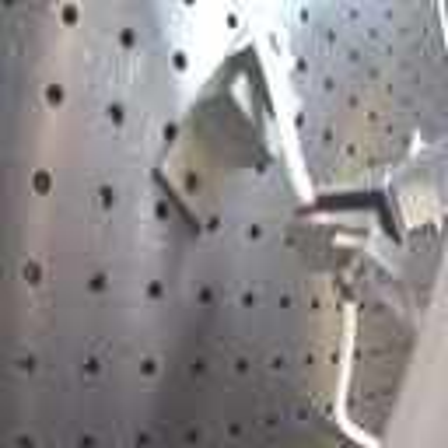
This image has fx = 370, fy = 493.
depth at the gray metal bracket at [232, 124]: 0.143 m
